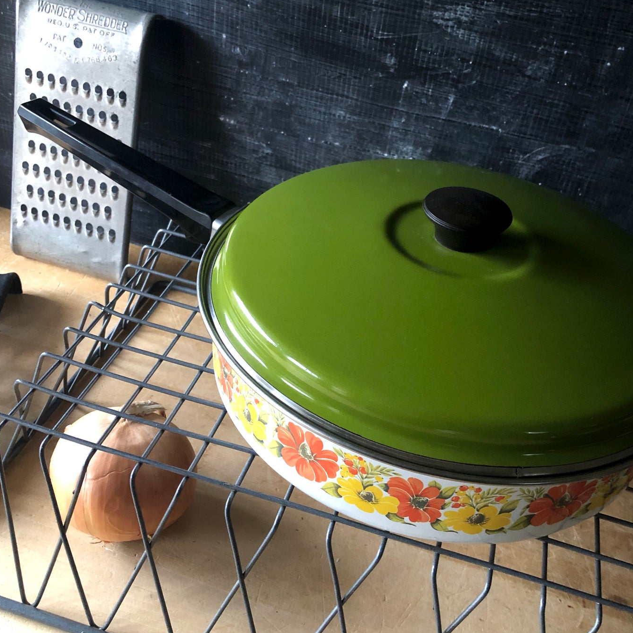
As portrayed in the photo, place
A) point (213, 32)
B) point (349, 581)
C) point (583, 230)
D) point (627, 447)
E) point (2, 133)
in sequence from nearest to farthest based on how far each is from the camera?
1. point (627, 447)
2. point (583, 230)
3. point (349, 581)
4. point (213, 32)
5. point (2, 133)

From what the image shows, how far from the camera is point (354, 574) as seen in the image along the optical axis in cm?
66

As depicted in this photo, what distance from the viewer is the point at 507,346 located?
0.41 metres

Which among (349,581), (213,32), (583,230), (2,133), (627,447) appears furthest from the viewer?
(2,133)

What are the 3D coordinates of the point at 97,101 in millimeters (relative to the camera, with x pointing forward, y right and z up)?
(844, -284, 279)

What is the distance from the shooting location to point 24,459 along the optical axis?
0.73 metres

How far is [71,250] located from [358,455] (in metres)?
0.68

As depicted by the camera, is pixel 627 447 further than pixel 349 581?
No

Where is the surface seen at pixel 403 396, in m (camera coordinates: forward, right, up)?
(0.39, 0.05, -0.05)

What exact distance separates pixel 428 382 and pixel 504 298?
3.6 inches

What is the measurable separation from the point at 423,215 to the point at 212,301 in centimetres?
18

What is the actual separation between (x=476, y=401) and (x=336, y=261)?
141 millimetres

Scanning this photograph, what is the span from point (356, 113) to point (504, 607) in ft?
1.88

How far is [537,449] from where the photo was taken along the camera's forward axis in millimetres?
386

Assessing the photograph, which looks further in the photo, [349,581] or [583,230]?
[349,581]

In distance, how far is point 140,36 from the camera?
2.58 ft

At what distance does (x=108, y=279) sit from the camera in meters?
0.95

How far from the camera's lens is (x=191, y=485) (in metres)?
0.68

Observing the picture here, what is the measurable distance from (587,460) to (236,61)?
2.07 feet

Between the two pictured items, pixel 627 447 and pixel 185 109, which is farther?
pixel 185 109

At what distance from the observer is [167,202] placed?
0.58 metres

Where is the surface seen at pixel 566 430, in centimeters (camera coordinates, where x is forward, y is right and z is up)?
(39, 15, -7)

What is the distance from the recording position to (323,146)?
832 millimetres
